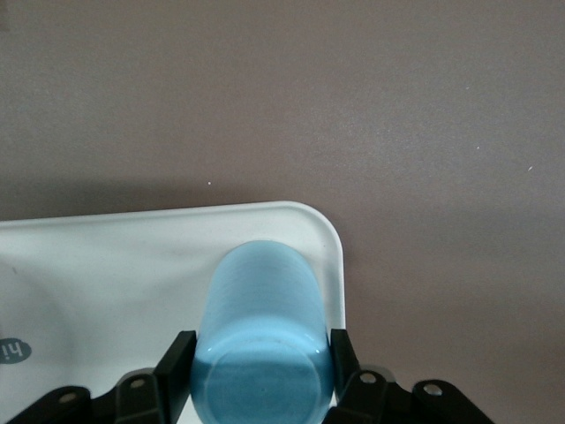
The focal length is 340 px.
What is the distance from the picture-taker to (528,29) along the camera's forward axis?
20.1cm

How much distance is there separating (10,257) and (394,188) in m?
0.226

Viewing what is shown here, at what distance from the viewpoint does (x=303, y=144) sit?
0.654 ft

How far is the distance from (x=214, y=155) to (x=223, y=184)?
0.017m

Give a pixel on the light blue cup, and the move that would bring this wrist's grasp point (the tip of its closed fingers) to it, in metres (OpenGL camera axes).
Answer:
[260, 336], offset (0.001, 0.017, 0.036)

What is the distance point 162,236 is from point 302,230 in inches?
3.20

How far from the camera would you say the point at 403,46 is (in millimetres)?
196

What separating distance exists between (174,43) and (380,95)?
11.9 cm

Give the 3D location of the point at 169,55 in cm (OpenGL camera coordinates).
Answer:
(-6.4, 8.8, -18.6)

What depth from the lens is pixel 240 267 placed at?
0.179 metres

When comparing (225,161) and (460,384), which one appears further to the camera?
(460,384)

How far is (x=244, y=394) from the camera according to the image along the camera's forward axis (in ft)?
0.422

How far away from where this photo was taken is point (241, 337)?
128 millimetres

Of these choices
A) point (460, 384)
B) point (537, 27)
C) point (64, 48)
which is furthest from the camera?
point (460, 384)

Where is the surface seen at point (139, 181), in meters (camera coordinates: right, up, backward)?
(-0.083, 0.020, -0.194)

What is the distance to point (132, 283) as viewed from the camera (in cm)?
20.0

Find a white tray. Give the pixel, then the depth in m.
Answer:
[107,266], 0.198 m

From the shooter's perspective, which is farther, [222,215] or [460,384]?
[460,384]

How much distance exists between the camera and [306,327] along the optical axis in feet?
0.445
